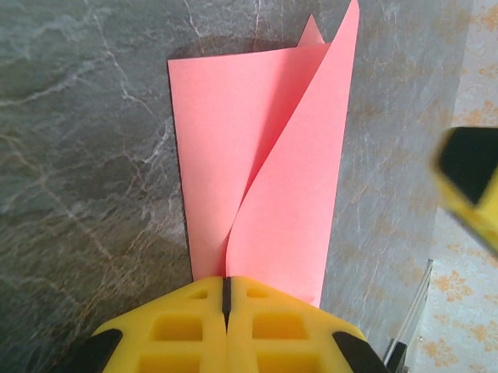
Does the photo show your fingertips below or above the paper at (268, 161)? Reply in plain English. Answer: In the photo, the fingertips are below the paper at (268, 161).
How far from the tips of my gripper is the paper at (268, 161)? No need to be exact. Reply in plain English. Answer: Straight-line range from the fingertips to the paper at (268, 161): 39 millimetres.
